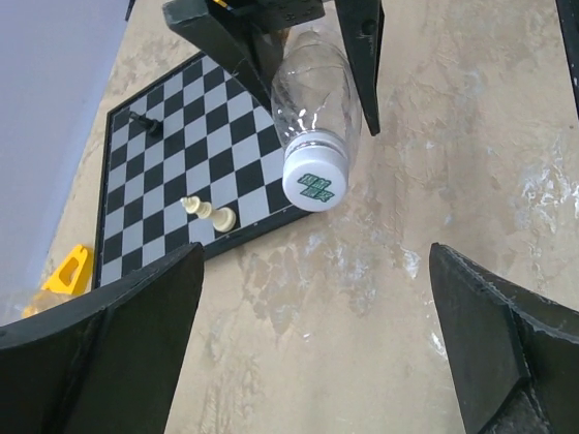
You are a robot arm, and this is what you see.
Closer to the gripper's fingertips: the white cap at pixel (315,171) or the bottle?
Options: the bottle | the white cap
the white cap
Versus the chessboard at pixel (214,150), is the white cap at pixel (315,171) further right or further left in the image?
Options: right | left
right
Would you say the white cap at pixel (315,171) is farther from the viewer than the chessboard at pixel (214,150), or closer to the viewer?
Options: closer | farther
closer
